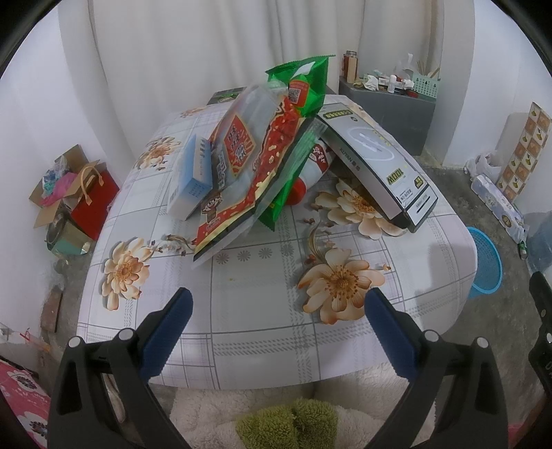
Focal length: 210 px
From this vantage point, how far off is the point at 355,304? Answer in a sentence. The point at 355,304 is at a depth of 19.3 cm.
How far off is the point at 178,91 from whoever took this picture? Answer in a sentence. In camera coordinates, the point at 178,91 has a depth of 89.3 cm.
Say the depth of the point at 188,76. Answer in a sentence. The estimated depth of the point at 188,76 from the camera is 84.0 cm.
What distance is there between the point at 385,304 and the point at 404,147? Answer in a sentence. The real-world distance between the point at 385,304 and the point at 404,147 is approximately 133.7 cm.
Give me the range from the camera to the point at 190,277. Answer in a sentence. The point at 190,277 appears at a camera distance of 23.0 cm.
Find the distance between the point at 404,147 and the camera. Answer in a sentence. The range from the camera to the point at 404,147 is 105.4 cm.
